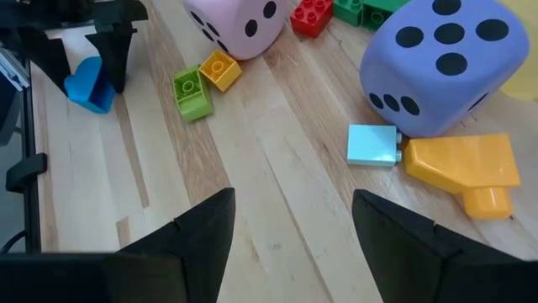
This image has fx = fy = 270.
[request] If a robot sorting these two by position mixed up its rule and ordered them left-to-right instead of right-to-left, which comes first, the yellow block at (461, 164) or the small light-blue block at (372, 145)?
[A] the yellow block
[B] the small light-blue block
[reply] [B] the small light-blue block
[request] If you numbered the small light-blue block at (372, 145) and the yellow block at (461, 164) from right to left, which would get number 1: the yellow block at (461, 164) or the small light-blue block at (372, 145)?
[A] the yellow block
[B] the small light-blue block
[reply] [A] the yellow block
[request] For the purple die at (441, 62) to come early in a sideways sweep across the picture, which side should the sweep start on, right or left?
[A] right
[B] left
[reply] [A] right
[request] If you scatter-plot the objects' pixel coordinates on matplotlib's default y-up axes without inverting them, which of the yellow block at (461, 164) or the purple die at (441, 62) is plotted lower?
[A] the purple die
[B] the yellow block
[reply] [A] the purple die
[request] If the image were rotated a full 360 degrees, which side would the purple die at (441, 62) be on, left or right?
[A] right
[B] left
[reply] [A] right
